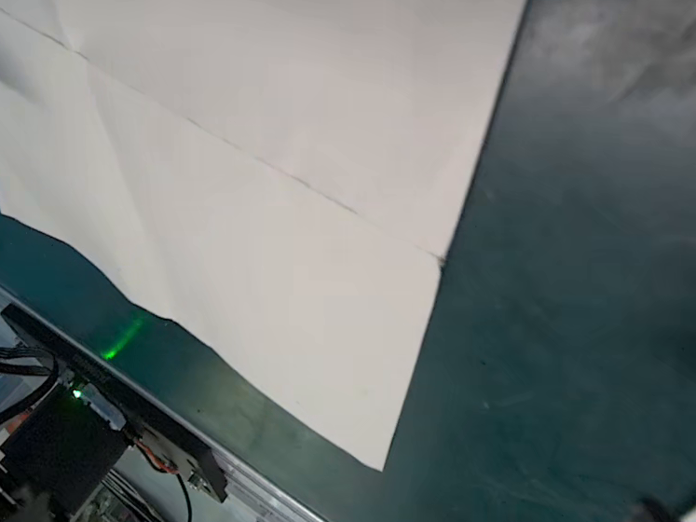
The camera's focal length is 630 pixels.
<question>Report the depth value at the point at column 447, row 311.</question>
<answer>about 13.3cm</answer>
<question>Report the depth value at the point at column 489, row 8.</question>
<answer>about 7.9cm</answer>
<question>What depth does the camera see the point at column 403, row 351 at?</question>
<answer>about 15.6cm</answer>
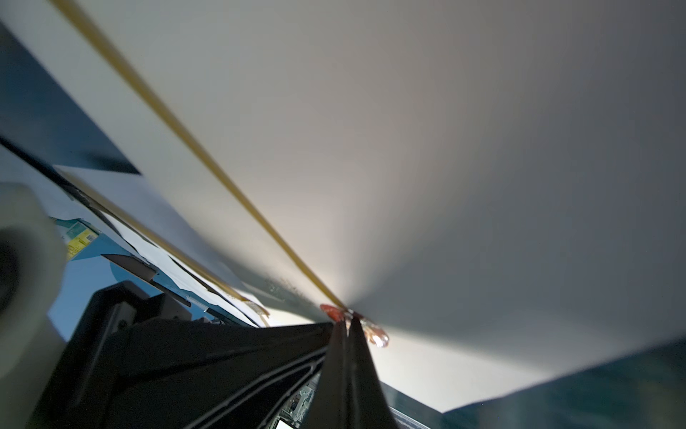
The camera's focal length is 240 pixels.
<question>Report the depth value at the point at column 359, row 349.</question>
<answer>about 7.7cm</answer>
<question>Report the depth value at the point at column 316, row 361.</question>
<answer>about 9.5cm</answer>
<question>What depth does the camera see the point at column 301, row 285 at?</question>
<answer>about 9.1cm</answer>
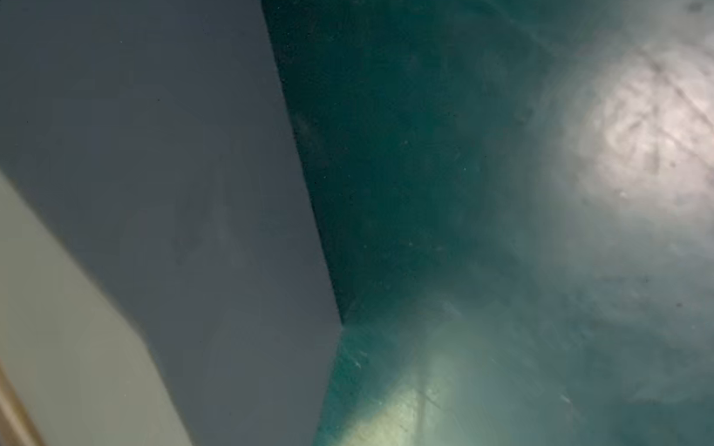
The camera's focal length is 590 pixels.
<question>Report the depth value at the point at column 525, row 201.</question>
<answer>about 12.8cm</answer>
<question>Report the depth value at the point at column 619, row 25.</question>
<answer>about 9.2cm</answer>
<question>What depth does the camera see the point at column 506, row 444 at?</question>
<answer>about 20.0cm</answer>
